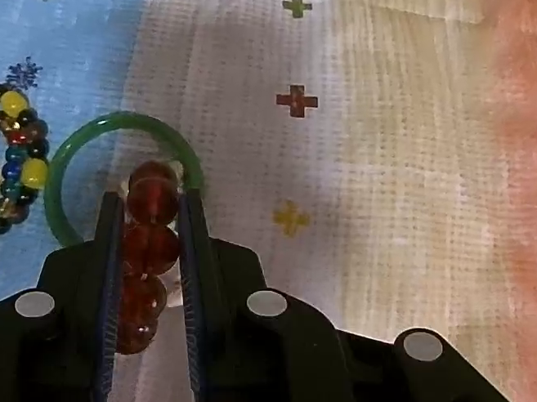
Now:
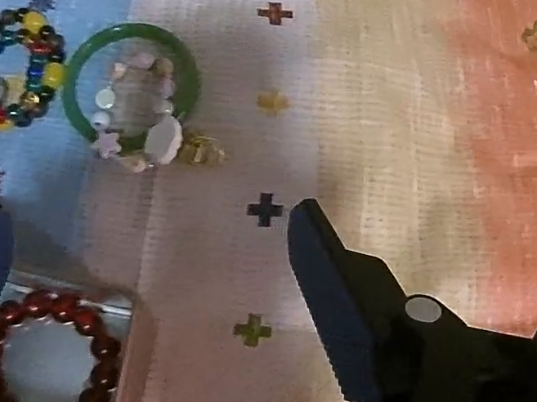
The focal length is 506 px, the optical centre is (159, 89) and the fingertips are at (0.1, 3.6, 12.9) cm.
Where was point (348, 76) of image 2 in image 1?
[381, 185]
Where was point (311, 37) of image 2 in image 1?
[339, 133]
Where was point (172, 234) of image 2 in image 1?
[169, 371]
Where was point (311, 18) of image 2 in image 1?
[340, 108]
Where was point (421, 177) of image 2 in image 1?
[453, 299]
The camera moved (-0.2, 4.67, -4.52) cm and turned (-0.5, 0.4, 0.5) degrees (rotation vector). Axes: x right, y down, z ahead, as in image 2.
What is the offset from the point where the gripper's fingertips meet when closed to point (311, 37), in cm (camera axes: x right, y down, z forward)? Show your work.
Same point in image 1: (339, 133)
Lens distortion: small
Without the rotation = (339, 133) rotated by (0.5, -0.4, -0.5) degrees = (335, 127)
Parallax in y = 127 - 37 = 90 px
Pixels from centre = 127 - 89 = 38 px
Depth = (focal length * move down - pixels from centre * move ahead) / parallax = (506 * 4.67 - 38 * (-4.52)) / 90 = (2363.02 - (-171.76)) / 90 = 2534.78 / 90 = 28.2 cm
Right of the camera ≈ 8.8 cm
Down from the camera ≈ -3.0 cm
From the fingertips = (right, down, depth) - fingertips = (8.8, -3.0, 28.2) - (0.1, 3.6, 12.9) = (8.7, -6.6, 15.3) cm
Would closing now pinch that exact spot? no
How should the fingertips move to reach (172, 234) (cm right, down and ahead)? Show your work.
Same point in image 1: (169, 371)
Lens distortion: too large to triangulate
Depth by eye ≈ 22.9 cm
Right of the camera = (x - centre x) * depth / focal length = (172 - 159) * 22.9 / 506 = 0.6 cm
Down from the camera = (y - centre y) * depth / focal length = (234 - 89) * 22.9 / 506 = 6.6 cm
From the fingertips = (right, down, depth) - fingertips = (0.6, 6.6, 22.9) - (0.1, 3.6, 12.9) = (0.5, 3.0, 10.0) cm
Would closing now pinch that exact spot? no
